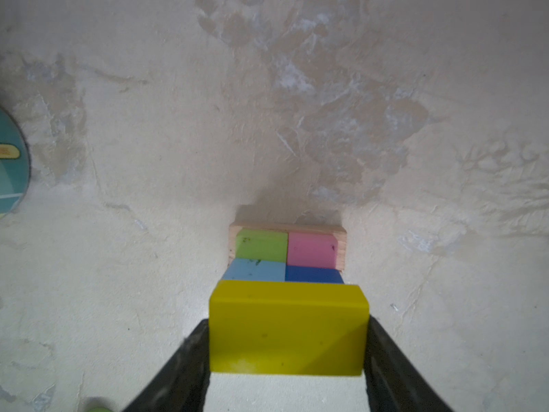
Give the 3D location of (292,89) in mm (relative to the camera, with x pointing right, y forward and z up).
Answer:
(12, 149, 71)

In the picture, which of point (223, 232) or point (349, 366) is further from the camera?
point (223, 232)

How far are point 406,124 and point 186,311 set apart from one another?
19.6 centimetres

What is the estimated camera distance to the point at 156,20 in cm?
15.0

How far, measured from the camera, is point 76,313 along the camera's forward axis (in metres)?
0.182

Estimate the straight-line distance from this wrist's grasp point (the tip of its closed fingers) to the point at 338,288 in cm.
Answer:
2.8

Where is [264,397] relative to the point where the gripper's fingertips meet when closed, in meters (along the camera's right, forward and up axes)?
(-0.012, 0.086, -0.088)

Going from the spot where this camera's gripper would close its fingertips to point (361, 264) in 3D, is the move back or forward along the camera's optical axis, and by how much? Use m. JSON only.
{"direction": "forward", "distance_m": 0.066}

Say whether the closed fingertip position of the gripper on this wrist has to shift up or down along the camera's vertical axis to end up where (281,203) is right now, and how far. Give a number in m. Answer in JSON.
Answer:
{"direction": "up", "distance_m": 0.051}

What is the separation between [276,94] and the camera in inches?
5.92

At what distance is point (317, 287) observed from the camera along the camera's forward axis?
0.320 feet

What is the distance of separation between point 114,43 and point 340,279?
0.637 ft

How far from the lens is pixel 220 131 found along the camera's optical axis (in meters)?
0.156

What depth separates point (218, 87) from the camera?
0.500 feet

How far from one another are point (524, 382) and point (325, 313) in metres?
0.204

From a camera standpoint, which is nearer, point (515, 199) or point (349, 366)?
point (349, 366)

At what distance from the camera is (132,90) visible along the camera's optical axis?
15.7cm

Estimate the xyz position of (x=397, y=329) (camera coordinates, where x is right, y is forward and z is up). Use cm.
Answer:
(9.1, 16.6, -8.5)

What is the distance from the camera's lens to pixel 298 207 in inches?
6.26

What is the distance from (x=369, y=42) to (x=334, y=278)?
137mm

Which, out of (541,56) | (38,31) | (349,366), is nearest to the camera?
(349,366)

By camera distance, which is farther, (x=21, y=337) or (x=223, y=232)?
(x=21, y=337)

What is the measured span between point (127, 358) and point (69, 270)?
0.075 metres

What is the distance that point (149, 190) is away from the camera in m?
0.165

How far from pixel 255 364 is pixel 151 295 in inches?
4.66

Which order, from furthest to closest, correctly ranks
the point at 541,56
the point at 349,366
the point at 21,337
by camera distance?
the point at 21,337, the point at 541,56, the point at 349,366

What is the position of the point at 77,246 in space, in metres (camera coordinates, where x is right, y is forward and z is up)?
(-0.140, 0.174, -0.027)
